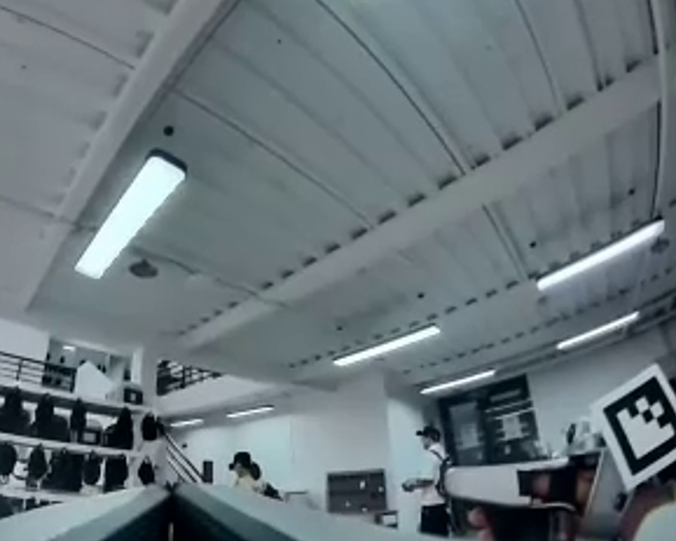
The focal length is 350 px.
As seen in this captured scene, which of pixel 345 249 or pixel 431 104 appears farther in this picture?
pixel 345 249

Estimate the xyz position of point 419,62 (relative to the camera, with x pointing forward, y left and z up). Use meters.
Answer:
(1.794, -0.468, 1.028)

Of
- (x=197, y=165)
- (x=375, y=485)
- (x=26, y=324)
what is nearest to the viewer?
(x=197, y=165)

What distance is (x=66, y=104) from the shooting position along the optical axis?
133.3cm

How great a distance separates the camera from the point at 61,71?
3.940ft

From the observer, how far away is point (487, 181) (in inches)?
98.36

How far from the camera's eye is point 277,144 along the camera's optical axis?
6.515 ft

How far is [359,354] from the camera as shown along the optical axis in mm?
3940

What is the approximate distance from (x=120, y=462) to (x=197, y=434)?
4051 millimetres

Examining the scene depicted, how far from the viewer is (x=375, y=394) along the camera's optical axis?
5584 millimetres

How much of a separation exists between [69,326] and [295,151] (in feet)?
9.330

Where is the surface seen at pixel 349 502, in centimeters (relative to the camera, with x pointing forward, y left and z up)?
(495.8, -41.8, -344.8)

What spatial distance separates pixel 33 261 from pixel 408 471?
588.6 centimetres

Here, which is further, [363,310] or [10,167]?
[363,310]

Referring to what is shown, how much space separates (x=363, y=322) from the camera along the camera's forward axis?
4330 millimetres

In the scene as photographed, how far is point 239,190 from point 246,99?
64.5 centimetres

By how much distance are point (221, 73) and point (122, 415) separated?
9.165 feet

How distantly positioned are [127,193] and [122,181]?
485 millimetres

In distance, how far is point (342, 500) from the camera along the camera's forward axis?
4.981 meters

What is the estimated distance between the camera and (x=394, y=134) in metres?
2.137

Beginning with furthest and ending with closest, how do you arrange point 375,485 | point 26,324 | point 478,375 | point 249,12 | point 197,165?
point 478,375
point 375,485
point 26,324
point 197,165
point 249,12

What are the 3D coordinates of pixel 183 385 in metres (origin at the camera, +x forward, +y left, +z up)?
(5.764, 2.681, -2.105)

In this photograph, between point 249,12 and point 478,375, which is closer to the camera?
point 249,12
